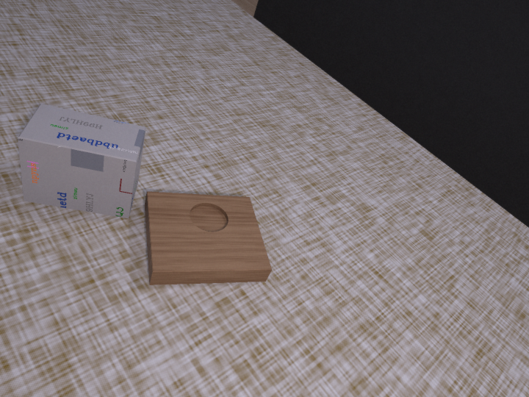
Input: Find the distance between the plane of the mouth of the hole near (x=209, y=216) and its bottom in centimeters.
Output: 0.4
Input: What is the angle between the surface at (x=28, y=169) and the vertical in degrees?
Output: 0
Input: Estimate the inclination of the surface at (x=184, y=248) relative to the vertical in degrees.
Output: 90
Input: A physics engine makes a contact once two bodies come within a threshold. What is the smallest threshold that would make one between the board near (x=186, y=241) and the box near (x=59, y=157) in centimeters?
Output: 0.9
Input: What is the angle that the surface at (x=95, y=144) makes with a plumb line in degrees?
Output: 90
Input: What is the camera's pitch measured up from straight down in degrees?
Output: 50
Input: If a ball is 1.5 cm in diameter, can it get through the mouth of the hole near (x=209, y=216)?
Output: Yes
